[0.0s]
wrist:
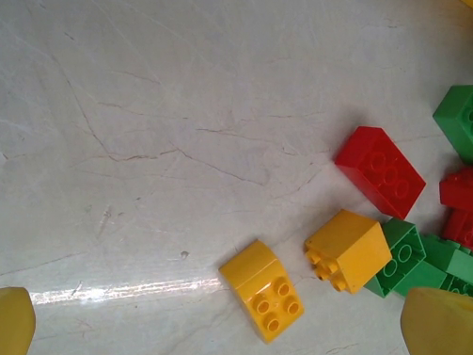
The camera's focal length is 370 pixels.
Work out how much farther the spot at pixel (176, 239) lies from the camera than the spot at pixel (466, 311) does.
130 mm behind.
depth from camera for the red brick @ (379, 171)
Roughly 244 mm from the viewpoint.
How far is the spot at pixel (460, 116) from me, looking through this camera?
It's about 279 mm away.
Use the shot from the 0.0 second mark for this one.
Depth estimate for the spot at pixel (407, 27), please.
I'd say 262 mm.
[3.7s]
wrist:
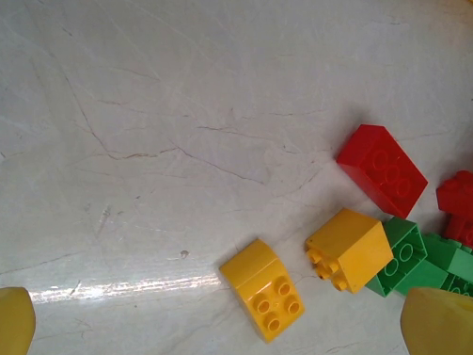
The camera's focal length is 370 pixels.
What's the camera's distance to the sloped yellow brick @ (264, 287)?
Close to 216 mm.
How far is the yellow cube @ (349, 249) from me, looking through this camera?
227 mm.
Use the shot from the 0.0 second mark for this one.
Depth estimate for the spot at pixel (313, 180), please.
The depth is 247 mm.
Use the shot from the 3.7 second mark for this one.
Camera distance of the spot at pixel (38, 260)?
Its depth is about 173 mm.
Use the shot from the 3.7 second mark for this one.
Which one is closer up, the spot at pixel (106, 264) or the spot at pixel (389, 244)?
Looks like the spot at pixel (106, 264).
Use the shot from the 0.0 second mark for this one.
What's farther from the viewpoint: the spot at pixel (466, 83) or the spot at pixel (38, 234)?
The spot at pixel (466, 83) is the more distant one.
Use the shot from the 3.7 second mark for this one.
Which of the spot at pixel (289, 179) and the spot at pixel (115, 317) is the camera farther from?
The more distant is the spot at pixel (289, 179).
